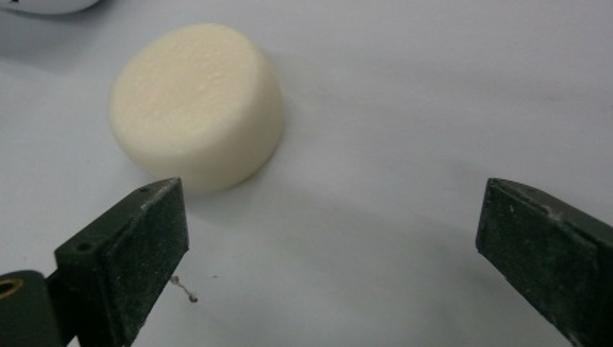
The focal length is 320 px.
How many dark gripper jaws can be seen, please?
There are two dark gripper jaws.
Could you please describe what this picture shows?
A cream-coloured, round, puck-like object sits on a plain pale surface, with the dark jaws of a gripper at the lower left and right and part of a white object at the top left corner.
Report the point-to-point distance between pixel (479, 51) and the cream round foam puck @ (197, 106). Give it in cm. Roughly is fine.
12
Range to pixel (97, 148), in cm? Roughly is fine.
15
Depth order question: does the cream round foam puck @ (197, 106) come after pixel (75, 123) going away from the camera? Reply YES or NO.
NO
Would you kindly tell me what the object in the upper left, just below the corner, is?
A cream-coloured, round, puck-like object
